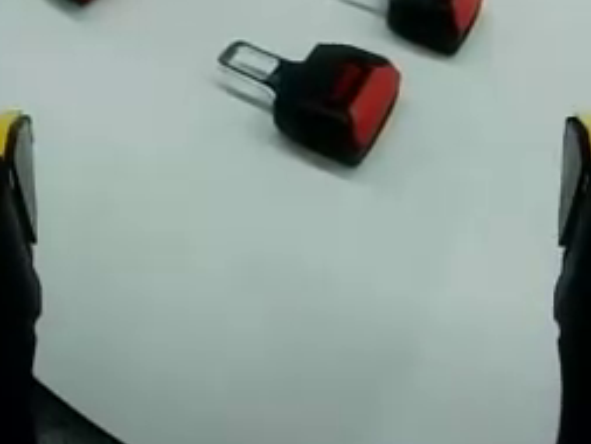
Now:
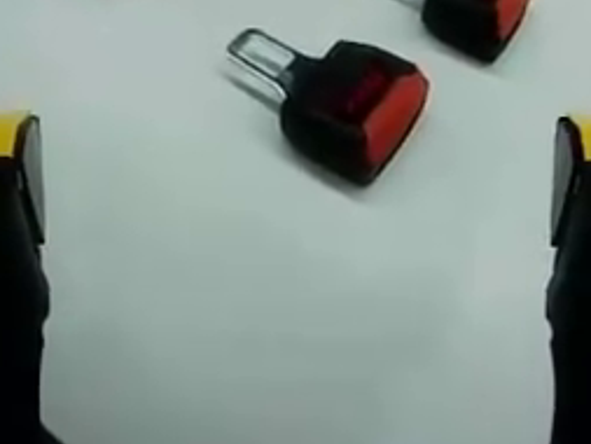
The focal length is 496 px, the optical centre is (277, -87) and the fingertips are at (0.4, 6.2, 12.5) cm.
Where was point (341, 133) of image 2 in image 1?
[330, 119]
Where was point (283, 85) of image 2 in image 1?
[272, 86]
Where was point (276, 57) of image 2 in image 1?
[263, 64]
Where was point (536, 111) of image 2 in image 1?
[497, 100]
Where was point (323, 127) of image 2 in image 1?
[313, 116]
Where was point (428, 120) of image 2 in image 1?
[403, 106]
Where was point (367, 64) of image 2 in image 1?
[346, 61]
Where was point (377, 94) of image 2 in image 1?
[357, 85]
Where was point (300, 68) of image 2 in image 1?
[285, 71]
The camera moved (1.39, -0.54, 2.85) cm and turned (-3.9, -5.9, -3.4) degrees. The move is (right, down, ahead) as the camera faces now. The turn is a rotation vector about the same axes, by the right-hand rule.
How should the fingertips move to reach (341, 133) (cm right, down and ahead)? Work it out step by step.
Same point in image 1: (330, 119)
Lens distortion: large, but it mostly cancels out here
With the camera's turn undone = (330, 119) rotated by (3.9, 5.9, 3.4) degrees = (369, 87)
Disparity in y = 87 - 133 = -46 px
Pixels from centre = 87 - (-87) = 174 px
Depth = (focal length * move down - pixels from centre * move ahead) / disparity = (496 * (-0.54) - 174 * 2.85) / (-46) = (-267.84 - 495.9) / (-46) = -763.74 / (-46) = 16.6 cm
Right of the camera: about 2.3 cm
Down from the camera: about 7.9 cm
Offset = (right, down, depth) - fingertips = (2.3, 7.9, 16.6) - (0.4, 6.2, 12.5) = (1.9, 1.7, 4.1) cm
If I closed now, would that point be between the fingertips? no
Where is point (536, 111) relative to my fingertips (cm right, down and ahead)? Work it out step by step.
Same point in image 1: (497, 100)
Lens distortion: too large to triangulate
Depth: about 19.3 cm
Right of the camera: about 11.9 cm
Down from the camera: about 9.1 cm
Offset = (right, down, depth) - fingertips = (11.9, 9.1, 19.3) - (0.4, 6.2, 12.5) = (11.5, 2.9, 6.8) cm
If I closed now, would that point be between the fingertips? no
